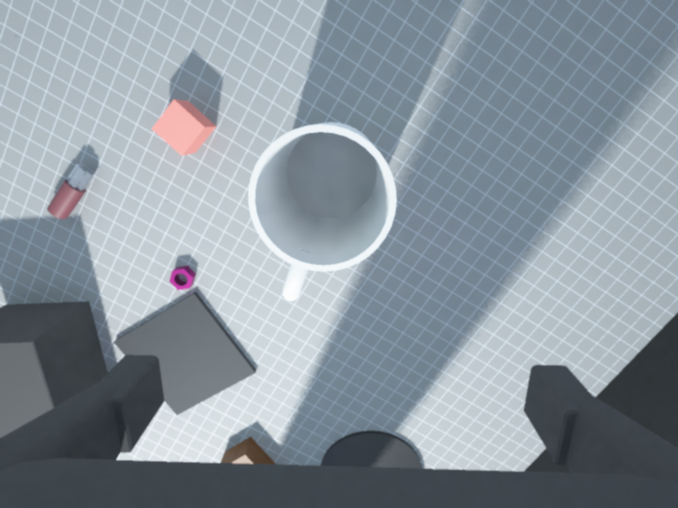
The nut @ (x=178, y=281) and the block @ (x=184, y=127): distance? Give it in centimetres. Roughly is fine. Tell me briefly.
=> About 12 centimeters apart.
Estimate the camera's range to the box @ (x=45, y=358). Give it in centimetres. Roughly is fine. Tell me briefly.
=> The box @ (x=45, y=358) sits about 28 centimeters away.
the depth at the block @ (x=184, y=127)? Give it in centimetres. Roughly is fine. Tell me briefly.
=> The camera is 26 centimeters from the block @ (x=184, y=127).
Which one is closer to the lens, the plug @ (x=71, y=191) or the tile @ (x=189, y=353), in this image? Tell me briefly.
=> The plug.
